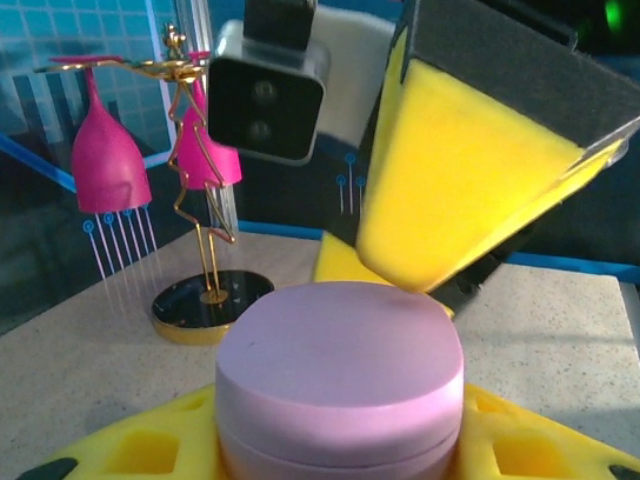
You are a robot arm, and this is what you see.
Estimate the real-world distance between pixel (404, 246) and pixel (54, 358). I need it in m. I'd say 0.554 m.
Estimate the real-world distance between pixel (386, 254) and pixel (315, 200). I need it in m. I'd say 0.759 m.
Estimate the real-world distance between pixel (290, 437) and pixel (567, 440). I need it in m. I'd say 0.040 m.
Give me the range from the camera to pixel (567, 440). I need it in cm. Estimated at 6.4 cm.
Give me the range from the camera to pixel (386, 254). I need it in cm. The depth is 8.5 cm.
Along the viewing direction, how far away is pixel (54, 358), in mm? Maybe 520 mm.
